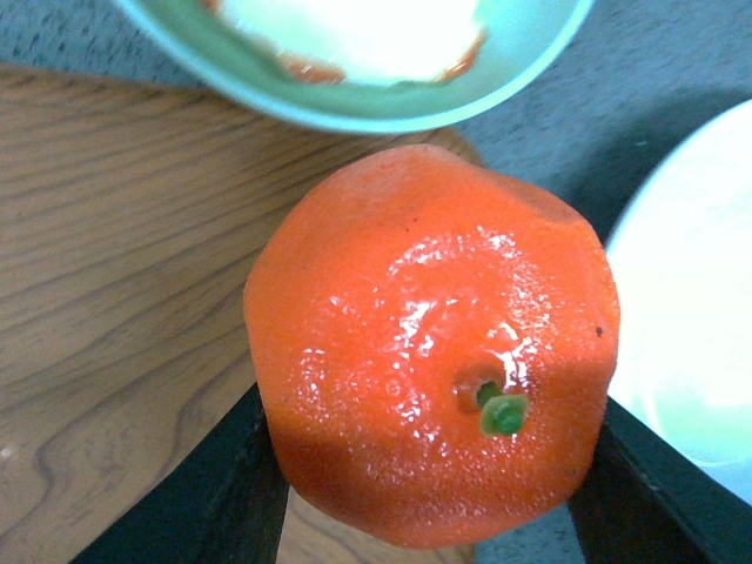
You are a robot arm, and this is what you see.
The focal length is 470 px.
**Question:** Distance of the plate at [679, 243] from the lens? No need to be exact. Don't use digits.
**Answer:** Eighteen centimetres.

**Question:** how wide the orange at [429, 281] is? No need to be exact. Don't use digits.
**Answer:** Six centimetres.

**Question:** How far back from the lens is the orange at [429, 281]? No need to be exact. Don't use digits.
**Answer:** Seven centimetres.

